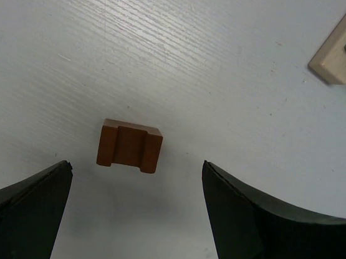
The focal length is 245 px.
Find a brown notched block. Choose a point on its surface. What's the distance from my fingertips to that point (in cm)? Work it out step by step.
Where the fingertips would meet: pixel (136, 167), depth ~ 14.9 cm
Brown notched block: pixel (129, 145), depth ~ 18.3 cm
Forward = object depth - fingertip depth = 18.3 - 14.9 = 3.4 cm
Right of the fingertips ~ -0.6 cm
Down from the fingertips ~ -1.3 cm
Straight-line distance = sqrt(forward**2 + right**2 + down**2) = sqrt(3.4**2 + (-0.6)**2 + (-1.3)**2) = 3.7 cm
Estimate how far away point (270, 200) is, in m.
0.088
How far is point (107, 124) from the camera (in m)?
0.174
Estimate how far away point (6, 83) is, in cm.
18.5
